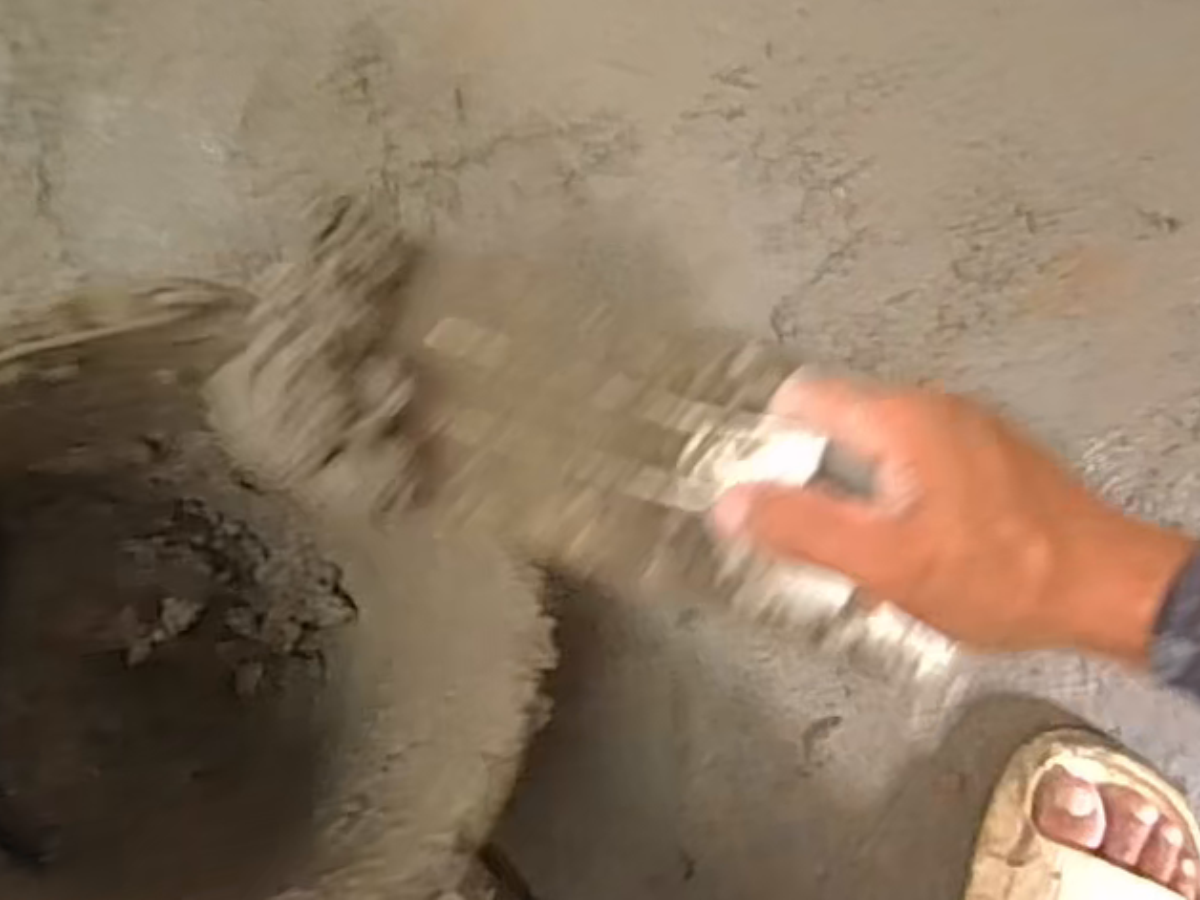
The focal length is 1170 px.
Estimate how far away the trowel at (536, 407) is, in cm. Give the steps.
Edge pixels: (204, 392), (957, 652)
Real size ≈ 28.1 cm
Size in the image = √((957 - 204)² + (652 - 392)²) = 797 px
Depth = focal length · real size / size in the image = 1170 · 28.1 / 797 = 41.3 cm
